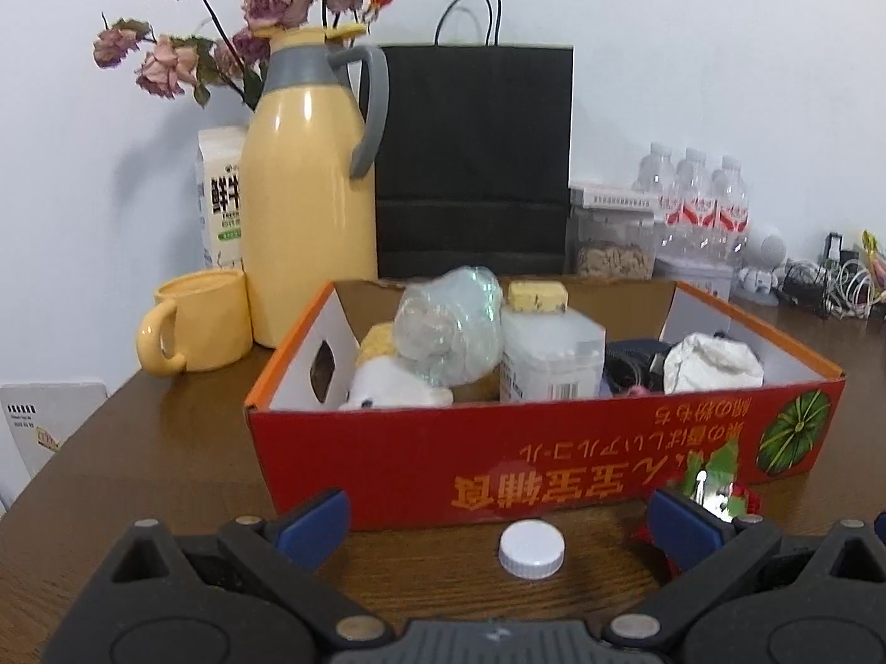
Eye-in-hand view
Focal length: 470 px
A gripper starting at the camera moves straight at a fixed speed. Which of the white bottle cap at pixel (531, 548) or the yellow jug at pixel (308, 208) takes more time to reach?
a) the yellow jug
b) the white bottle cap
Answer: a)
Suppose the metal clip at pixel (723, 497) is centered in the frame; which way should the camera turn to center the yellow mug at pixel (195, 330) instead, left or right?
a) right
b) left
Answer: b)
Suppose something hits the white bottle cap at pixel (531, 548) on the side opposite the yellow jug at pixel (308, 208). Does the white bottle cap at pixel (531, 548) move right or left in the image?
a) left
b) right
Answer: a)
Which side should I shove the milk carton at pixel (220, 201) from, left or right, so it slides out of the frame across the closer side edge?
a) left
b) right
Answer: b)
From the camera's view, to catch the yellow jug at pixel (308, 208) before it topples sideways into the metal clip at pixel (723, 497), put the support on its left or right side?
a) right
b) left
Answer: a)
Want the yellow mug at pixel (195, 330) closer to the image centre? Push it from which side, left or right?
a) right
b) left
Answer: b)
